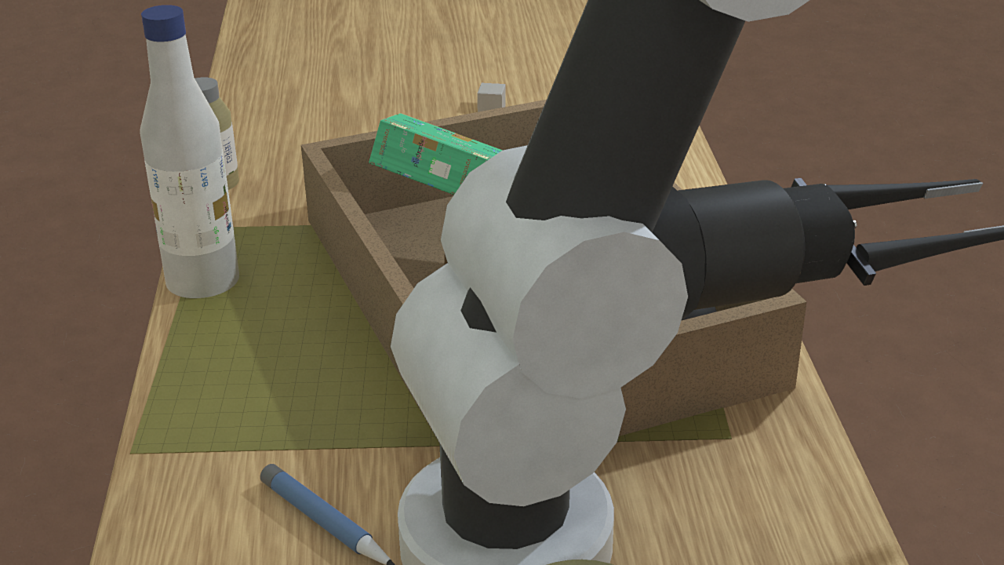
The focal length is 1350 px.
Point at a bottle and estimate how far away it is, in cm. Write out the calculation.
Location: (185, 166)
Edge pixels: (144, 157), (221, 145)
Size in the image = sqrt((221 - 144)^2 + (157 - 145)^2) = 78 px
Physical size ≈ 5.8 cm
Depth = focal length * physical size / size in the image = 1350 * 5.8 / 78 = 100.4 cm
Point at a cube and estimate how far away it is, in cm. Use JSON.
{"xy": [491, 96], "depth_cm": 136.7}
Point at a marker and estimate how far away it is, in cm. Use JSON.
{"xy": [322, 513], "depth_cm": 85.7}
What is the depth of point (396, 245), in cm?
115.7
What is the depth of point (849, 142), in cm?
291.7
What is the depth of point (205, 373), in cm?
100.6
